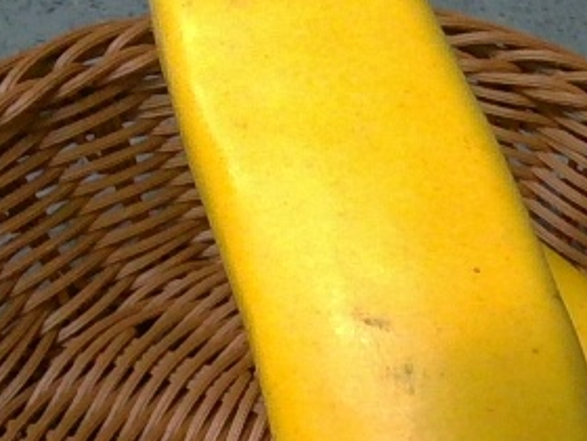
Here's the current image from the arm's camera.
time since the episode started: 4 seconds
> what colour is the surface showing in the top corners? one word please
grey
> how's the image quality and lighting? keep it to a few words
brightly lit, a bit soft and grainy
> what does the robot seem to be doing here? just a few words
handling bananas in a wicker basket
> Estimate how far from the lens pixel (212, 22) is. Measure in meters. No need to be exact.
about 0.09 m
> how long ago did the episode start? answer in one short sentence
it started 4 seconds ago.
> Estimate how far from the lens pixel (28, 242) is. Measure in meters. No need to be exact.
about 0.21 m
